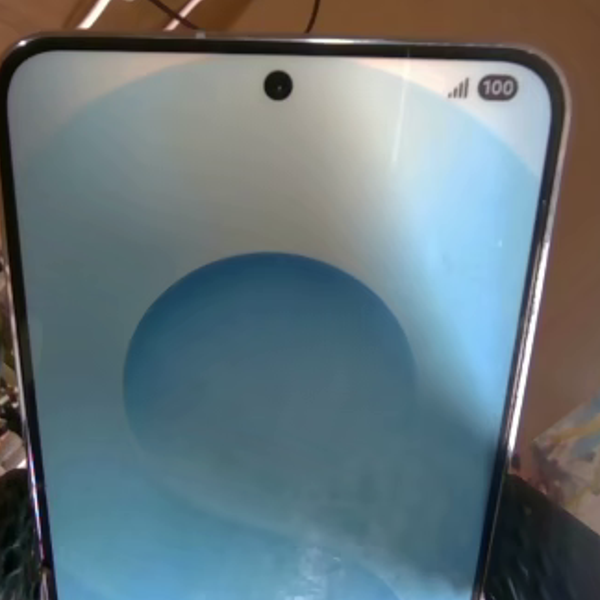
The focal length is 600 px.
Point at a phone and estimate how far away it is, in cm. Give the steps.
Location: (275, 193)
Edge pixels: (15, 327), (532, 327)
Size in pixels = 532 - 15 = 517 px
Actual size ~ 6.7 cm
Depth = focal length * actual size / size in pixels = 600 * 6.7 / 517 = 7.8 cm
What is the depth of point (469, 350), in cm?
8.0
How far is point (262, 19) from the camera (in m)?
0.834
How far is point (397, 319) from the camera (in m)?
0.079
